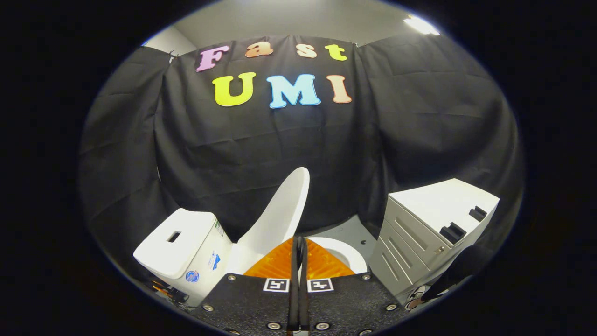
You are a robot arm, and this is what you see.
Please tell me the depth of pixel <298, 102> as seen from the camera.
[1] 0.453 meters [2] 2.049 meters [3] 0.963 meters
[3]
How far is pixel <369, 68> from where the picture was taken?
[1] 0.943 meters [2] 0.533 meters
[1]
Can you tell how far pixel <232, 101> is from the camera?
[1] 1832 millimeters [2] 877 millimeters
[2]
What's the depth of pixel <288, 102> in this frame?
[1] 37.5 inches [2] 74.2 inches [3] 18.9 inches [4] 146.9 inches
[1]
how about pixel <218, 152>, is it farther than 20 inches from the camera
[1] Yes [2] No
[1]
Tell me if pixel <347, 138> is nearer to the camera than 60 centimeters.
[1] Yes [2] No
[2]
